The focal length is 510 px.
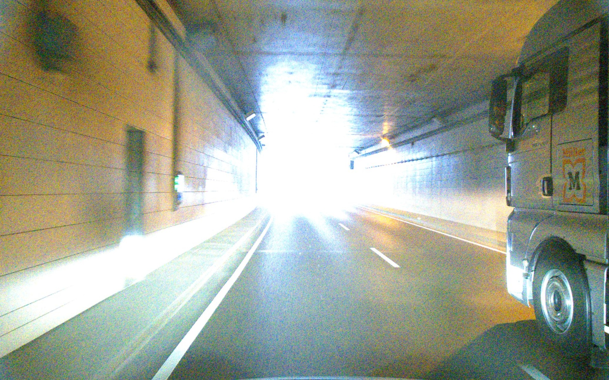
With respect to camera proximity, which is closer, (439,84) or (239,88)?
(439,84)

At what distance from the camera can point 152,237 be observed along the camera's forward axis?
8352 millimetres

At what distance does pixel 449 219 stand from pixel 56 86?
18648 millimetres

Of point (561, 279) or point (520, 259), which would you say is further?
point (520, 259)

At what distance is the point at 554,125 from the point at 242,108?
17.2 meters

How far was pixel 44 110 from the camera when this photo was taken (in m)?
4.63

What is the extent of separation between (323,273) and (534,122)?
190 inches

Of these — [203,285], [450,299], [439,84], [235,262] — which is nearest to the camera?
[450,299]

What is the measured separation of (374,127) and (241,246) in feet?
54.4

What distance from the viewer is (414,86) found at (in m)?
16.6

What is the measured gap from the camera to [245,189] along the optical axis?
2387 cm

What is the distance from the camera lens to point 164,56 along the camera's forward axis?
28.1 feet

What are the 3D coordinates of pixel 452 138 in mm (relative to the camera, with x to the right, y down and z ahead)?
(5987, -1947, 21415)

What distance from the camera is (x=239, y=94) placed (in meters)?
18.6

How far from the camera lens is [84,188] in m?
5.54

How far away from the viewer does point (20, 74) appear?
4.21 metres

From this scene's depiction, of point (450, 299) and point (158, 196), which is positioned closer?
point (450, 299)

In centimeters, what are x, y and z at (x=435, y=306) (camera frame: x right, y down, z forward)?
(170, 155, 693)

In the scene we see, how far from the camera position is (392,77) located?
49.9 feet

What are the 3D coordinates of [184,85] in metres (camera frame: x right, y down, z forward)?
(-2.49, -1.94, 10.20)

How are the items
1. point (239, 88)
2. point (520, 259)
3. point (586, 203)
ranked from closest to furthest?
point (586, 203) < point (520, 259) < point (239, 88)

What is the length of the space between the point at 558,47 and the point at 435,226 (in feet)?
50.7

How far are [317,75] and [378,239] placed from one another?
4991 millimetres
